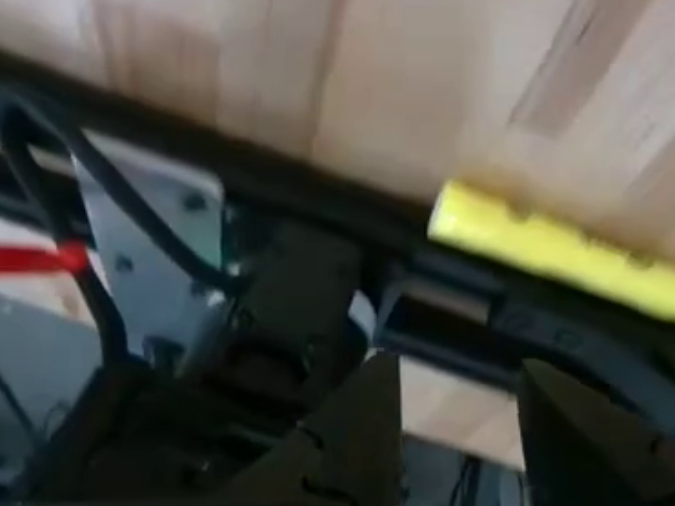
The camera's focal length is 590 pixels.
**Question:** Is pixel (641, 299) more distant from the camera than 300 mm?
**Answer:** no

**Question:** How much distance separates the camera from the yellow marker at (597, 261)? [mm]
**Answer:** about 187 mm

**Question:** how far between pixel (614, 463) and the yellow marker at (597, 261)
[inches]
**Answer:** about 5.4 in

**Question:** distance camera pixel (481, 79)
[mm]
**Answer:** about 164 mm

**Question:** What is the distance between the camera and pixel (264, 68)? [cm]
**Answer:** about 18.5 cm

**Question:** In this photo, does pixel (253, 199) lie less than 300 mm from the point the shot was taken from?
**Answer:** yes

